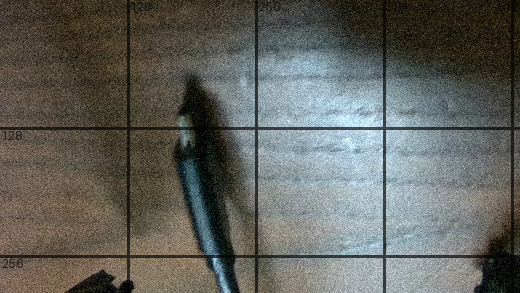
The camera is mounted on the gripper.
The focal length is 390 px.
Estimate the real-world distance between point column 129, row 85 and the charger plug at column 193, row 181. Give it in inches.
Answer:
0.8 in
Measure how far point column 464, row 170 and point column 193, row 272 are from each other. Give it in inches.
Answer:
3.1 in
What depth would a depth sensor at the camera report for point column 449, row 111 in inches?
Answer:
2.5 in
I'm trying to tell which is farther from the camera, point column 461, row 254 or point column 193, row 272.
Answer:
point column 193, row 272
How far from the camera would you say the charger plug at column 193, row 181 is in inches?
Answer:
2.8 in
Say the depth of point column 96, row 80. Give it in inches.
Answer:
2.9 in
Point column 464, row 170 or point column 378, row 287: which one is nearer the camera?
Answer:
point column 464, row 170
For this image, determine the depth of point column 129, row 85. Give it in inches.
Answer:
2.8 in
